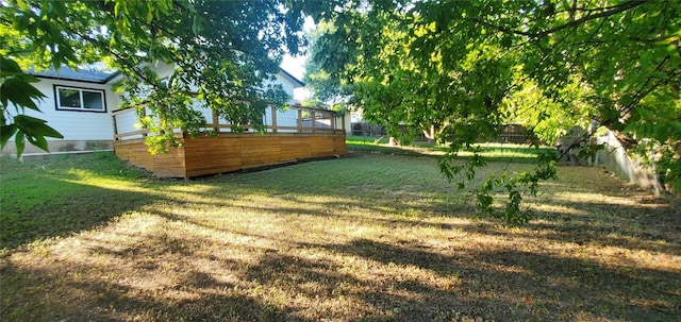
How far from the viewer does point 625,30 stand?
6.64 ft

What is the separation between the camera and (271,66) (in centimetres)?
418

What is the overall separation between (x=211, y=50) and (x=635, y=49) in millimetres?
3872

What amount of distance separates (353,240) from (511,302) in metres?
1.57

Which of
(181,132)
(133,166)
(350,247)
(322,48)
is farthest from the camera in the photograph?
(133,166)

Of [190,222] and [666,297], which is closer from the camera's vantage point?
[666,297]

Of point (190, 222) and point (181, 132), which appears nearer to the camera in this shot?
point (190, 222)

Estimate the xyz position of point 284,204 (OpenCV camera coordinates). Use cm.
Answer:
(-88, 69, 494)

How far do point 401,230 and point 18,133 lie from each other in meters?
3.32

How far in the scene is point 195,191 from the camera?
6.06m

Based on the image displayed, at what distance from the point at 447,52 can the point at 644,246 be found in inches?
111

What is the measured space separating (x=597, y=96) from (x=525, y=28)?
1.03 m

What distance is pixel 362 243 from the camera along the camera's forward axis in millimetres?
3219

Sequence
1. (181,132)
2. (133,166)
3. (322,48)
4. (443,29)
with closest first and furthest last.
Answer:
(443,29) < (322,48) < (181,132) < (133,166)

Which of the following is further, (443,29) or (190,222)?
(190,222)

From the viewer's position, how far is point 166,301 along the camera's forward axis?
2201 millimetres

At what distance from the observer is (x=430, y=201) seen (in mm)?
5074

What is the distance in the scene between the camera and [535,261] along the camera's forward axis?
2.73m

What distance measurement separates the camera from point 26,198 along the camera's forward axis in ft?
17.3

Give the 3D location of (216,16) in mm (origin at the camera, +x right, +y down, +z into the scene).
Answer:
(-1283, -1498, 3234)

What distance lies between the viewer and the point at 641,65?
56.7 inches

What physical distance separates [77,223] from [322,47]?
150 inches

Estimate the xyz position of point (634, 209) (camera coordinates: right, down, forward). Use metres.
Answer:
(4.11, 0.68, 4.36)
